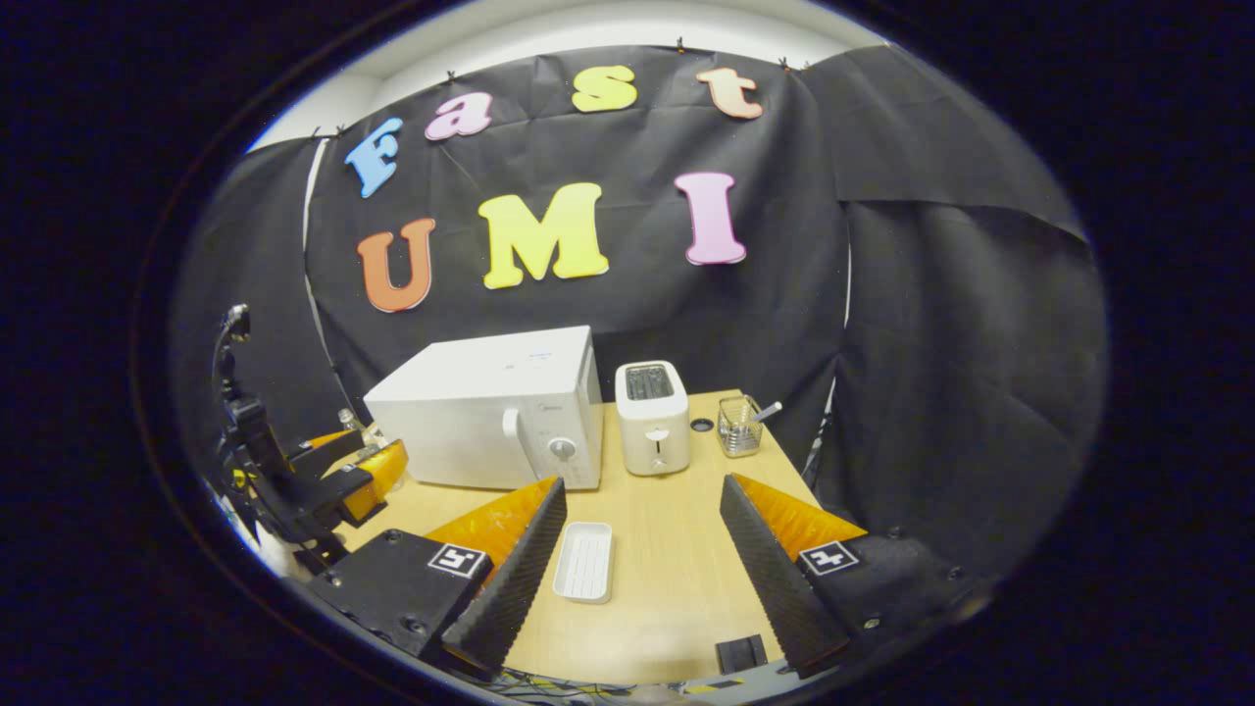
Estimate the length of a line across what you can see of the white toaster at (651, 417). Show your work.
Actual span ≈ 11.3 cm
Endpoints: (620, 421), (687, 413)
Span in the image = √((687 - 620)² + (421 - 413)²) = 67 px
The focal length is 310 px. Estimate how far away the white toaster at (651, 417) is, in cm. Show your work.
Depth = focal length × actual span / span in the image = 310 × 11.3 / 67 = 52.3 cm
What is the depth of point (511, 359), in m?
0.543
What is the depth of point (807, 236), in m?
0.752
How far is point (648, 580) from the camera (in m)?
0.333
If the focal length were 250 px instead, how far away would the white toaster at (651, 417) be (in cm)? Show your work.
Depth = focal length × actual span / span in the image = 250 × 11.3 / 67 = 42.2 cm
